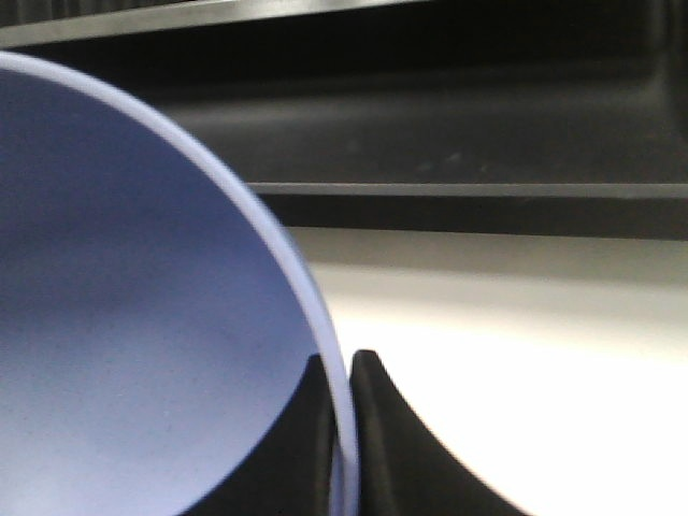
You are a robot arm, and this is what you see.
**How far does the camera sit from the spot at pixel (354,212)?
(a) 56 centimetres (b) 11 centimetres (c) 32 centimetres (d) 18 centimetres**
c

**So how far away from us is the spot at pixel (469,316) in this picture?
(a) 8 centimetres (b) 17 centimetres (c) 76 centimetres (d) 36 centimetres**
d

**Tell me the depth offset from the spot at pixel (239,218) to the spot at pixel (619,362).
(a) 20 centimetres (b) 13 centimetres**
a

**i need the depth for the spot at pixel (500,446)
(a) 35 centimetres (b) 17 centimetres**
a

